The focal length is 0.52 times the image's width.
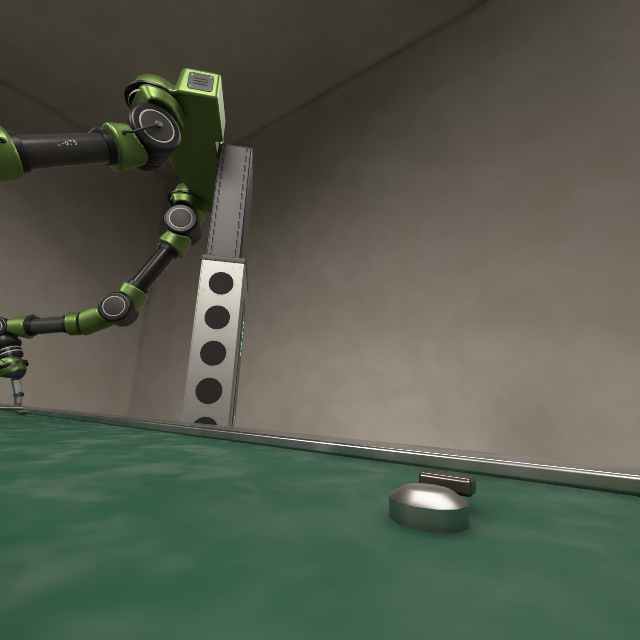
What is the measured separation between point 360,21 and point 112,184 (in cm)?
368.3

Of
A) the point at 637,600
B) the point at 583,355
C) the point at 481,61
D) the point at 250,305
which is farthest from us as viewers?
the point at 250,305

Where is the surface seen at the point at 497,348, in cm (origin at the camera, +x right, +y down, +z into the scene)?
(116.8, 18.7, 227.3)

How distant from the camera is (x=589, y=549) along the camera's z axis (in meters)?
0.118

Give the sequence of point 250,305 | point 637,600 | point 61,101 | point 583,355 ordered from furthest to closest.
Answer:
point 61,101 > point 250,305 > point 583,355 > point 637,600

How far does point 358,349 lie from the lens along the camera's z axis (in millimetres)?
2863

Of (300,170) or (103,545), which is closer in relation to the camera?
(103,545)

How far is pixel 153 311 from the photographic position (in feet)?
15.958

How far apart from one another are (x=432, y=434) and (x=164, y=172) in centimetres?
526.1

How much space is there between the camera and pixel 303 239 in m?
3.506

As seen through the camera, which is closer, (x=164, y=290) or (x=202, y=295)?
(x=202, y=295)

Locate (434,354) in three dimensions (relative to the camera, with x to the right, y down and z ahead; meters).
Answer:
(0.828, 0.249, 2.498)

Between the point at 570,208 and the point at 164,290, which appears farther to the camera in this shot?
the point at 164,290

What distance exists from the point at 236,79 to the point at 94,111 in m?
1.916

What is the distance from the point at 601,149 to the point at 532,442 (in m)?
1.886

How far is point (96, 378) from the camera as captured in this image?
4315mm

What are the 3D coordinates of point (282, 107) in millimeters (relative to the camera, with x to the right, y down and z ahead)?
(-439, -2485, 4041)

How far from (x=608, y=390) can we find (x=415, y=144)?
2.325 metres

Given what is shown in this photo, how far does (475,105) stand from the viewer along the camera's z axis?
9.028 feet

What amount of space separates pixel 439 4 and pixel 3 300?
5081 mm

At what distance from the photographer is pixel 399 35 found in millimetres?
3209

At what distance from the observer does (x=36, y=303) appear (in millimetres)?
3892

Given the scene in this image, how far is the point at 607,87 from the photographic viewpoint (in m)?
2.247
